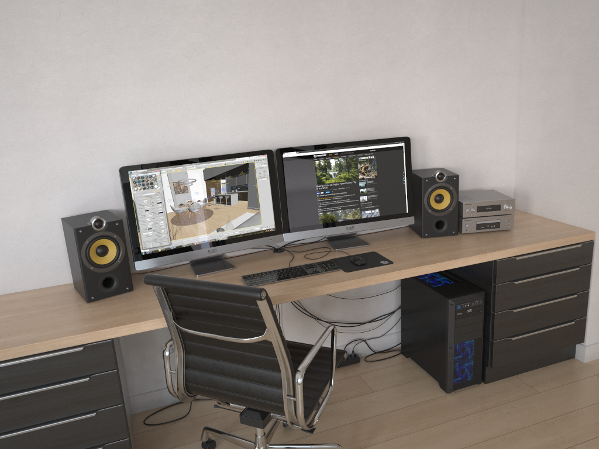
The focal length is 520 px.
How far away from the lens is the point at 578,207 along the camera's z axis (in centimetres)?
276

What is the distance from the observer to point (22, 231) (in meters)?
2.30

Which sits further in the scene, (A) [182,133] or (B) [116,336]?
(A) [182,133]

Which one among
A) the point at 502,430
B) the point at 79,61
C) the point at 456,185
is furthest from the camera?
the point at 456,185

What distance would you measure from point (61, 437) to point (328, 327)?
1.09m

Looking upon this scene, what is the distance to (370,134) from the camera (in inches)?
109

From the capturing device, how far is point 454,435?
7.73ft

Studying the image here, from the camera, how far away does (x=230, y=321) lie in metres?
1.76

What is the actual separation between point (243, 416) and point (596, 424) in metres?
1.62

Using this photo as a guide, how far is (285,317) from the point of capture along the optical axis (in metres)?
2.85

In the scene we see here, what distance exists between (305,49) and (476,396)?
1.93m

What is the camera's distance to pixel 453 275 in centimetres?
282

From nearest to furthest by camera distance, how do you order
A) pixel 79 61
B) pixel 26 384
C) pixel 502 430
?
1. pixel 26 384
2. pixel 79 61
3. pixel 502 430

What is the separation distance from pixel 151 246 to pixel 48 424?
2.64ft

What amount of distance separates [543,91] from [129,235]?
2.31 metres

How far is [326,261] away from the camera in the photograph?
2.46 meters

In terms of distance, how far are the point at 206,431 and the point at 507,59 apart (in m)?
2.54

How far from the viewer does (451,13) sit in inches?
109

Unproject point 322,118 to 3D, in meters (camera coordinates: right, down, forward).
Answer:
(0.12, -0.54, 2.66)

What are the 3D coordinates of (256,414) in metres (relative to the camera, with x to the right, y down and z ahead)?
(-0.17, 0.74, 2.03)

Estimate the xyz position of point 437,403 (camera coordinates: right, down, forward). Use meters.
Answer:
(0.69, 0.89, 2.60)

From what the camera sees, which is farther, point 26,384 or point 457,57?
point 457,57

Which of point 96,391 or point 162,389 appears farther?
point 162,389
